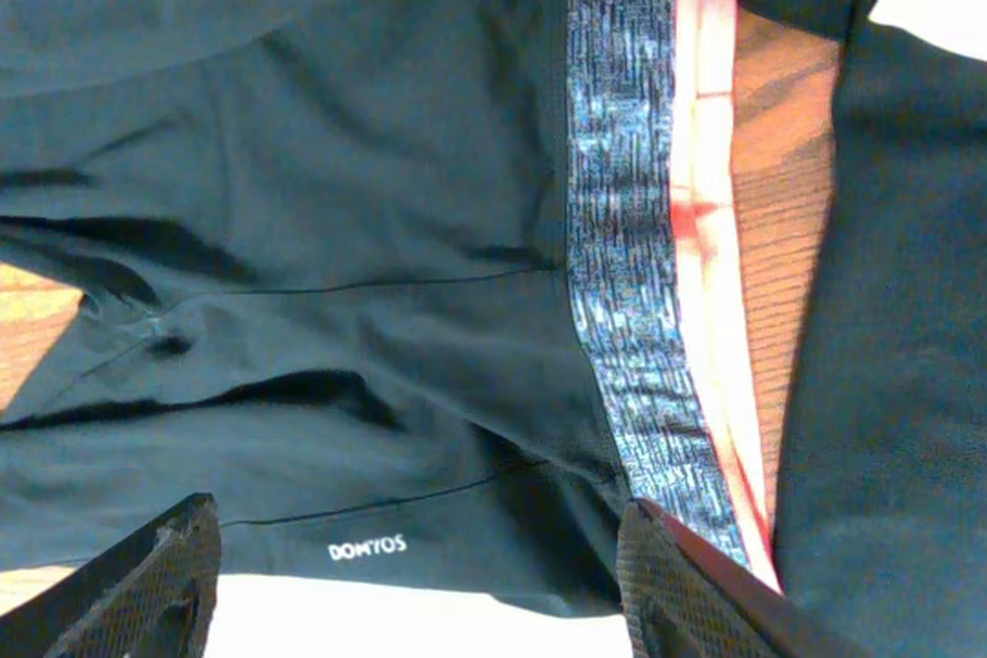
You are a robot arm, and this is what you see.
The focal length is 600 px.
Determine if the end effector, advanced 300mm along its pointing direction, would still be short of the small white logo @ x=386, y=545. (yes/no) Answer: no
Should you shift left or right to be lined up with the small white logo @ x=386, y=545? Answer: left
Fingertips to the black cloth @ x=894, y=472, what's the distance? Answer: 231mm
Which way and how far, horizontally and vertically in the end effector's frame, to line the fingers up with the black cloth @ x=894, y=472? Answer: right 185mm, down 76mm
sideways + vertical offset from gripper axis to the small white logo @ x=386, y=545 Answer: left 17mm, down 135mm
